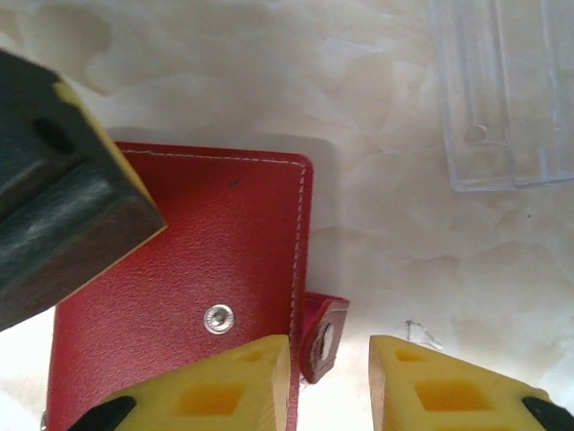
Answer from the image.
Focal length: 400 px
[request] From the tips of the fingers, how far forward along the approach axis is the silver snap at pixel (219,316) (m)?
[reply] 0.022 metres
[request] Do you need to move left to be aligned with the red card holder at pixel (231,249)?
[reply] Yes
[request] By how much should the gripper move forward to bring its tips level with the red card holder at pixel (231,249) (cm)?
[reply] 3.1 centimetres
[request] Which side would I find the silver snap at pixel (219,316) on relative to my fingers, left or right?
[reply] Left
